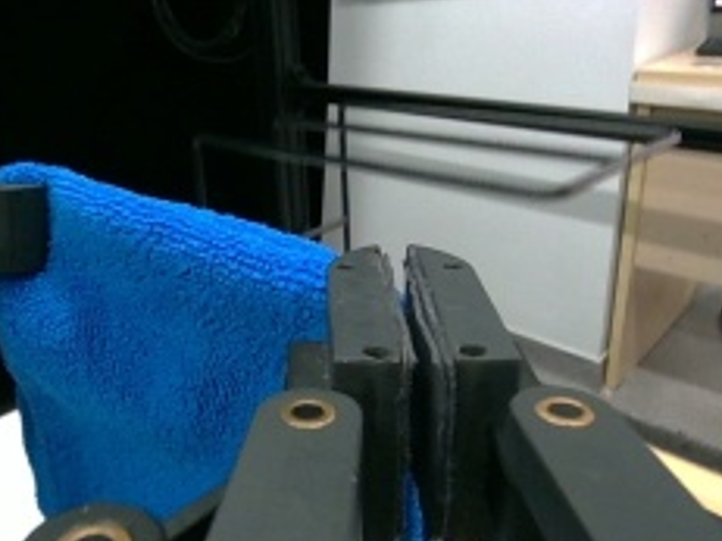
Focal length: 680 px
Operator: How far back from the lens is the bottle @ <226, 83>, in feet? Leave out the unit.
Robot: no bottle visible
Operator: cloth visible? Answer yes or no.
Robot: yes
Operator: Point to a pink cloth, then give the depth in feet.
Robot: not in this picture
